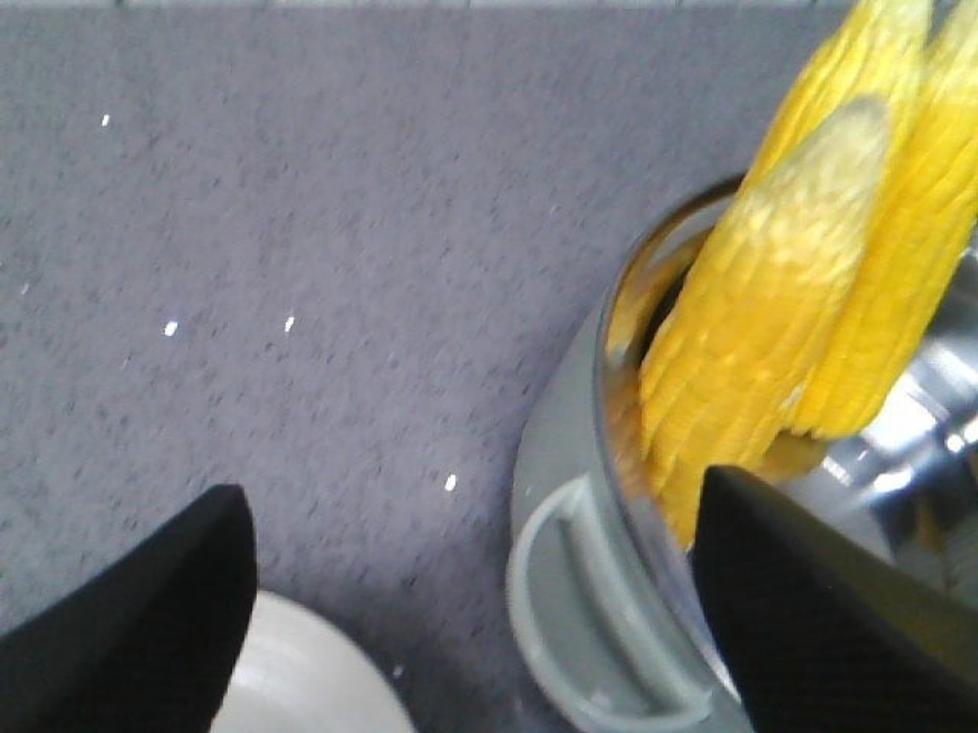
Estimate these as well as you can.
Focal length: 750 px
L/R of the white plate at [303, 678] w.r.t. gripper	Left
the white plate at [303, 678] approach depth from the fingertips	12.0 centimeters
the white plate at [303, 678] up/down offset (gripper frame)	Down 15.5 centimeters
